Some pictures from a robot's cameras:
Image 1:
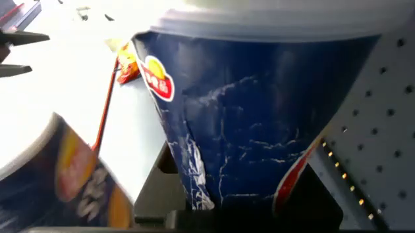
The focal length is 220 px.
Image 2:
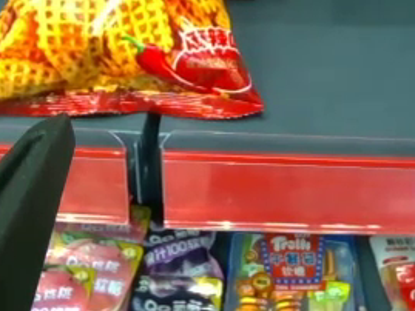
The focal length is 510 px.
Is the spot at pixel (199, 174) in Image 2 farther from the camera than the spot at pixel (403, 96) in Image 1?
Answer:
yes
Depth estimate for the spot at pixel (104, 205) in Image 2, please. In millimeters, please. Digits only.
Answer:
251
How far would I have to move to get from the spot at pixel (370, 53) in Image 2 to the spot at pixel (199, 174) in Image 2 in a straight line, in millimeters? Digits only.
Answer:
144
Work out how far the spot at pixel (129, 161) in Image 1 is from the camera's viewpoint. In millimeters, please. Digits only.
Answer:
333
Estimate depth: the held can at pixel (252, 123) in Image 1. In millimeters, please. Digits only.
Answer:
54
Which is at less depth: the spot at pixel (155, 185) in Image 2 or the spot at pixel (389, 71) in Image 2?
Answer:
spot at pixel (155, 185) in Image 2
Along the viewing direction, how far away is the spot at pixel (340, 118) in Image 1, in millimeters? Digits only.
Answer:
234
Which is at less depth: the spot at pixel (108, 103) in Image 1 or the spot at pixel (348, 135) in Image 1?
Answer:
spot at pixel (348, 135) in Image 1
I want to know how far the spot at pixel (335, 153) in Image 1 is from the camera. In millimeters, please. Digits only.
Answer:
248
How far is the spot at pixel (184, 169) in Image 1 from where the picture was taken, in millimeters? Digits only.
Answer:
69
